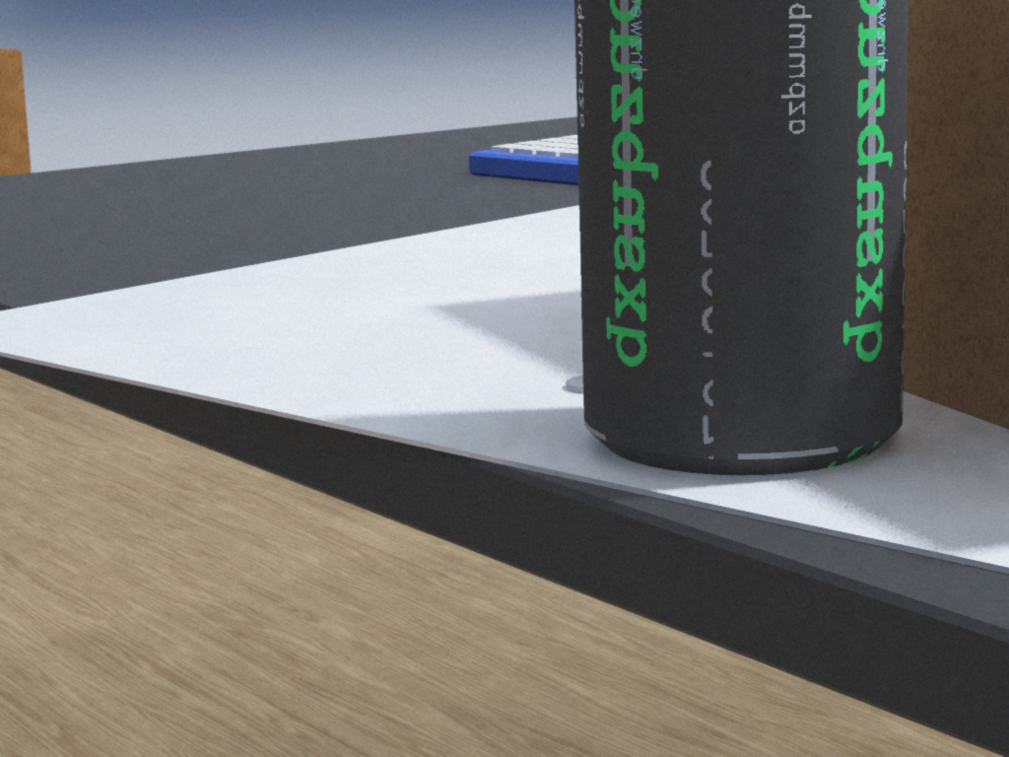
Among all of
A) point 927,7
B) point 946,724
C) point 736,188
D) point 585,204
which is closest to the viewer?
point 946,724

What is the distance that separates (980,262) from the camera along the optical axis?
0.58m

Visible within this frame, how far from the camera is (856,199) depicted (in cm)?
52.3

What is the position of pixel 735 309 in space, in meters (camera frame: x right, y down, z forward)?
(0.060, -0.018, 0.522)

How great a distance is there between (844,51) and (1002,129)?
74mm

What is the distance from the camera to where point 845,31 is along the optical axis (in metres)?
0.51

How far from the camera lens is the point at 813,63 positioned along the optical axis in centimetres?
51.0

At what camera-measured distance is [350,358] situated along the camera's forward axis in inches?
27.52

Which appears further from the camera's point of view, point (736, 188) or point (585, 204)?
point (585, 204)

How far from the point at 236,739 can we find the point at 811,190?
1.69 meters

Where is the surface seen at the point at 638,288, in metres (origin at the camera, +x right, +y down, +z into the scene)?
(0.035, -0.024, 0.533)

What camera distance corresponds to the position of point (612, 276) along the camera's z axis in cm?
53.9

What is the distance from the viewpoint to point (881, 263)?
53.4 cm

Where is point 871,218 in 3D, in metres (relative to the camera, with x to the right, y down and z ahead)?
(0.096, -0.042, 0.528)

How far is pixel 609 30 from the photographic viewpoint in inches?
20.66

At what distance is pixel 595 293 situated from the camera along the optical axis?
1.800 feet

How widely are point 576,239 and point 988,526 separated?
1.563 feet

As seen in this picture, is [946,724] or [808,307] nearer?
[946,724]

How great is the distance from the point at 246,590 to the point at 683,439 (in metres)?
2.11

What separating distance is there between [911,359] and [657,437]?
0.12m

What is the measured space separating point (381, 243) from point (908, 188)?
1.254 ft

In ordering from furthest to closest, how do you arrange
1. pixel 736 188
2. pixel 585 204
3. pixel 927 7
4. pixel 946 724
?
pixel 927 7 > pixel 585 204 > pixel 736 188 > pixel 946 724
